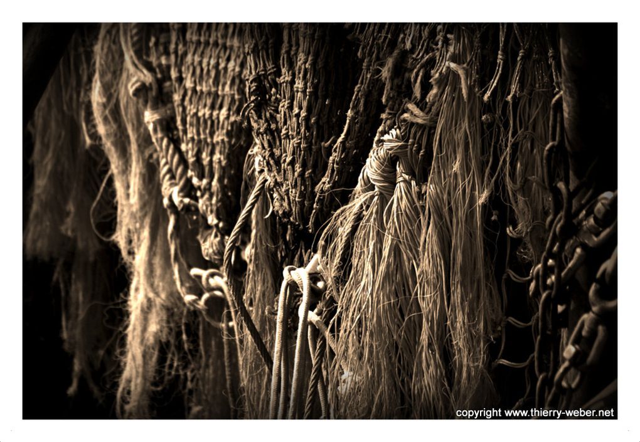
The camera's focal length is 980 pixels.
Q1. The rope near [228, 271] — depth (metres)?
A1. ~2.47 m

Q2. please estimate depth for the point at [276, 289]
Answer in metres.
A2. ~2.43 m

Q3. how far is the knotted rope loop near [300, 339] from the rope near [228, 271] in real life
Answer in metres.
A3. ~0.26 m

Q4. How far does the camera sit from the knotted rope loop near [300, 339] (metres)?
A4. ~2.38 m

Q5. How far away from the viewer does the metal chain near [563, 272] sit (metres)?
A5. ~2.25 m

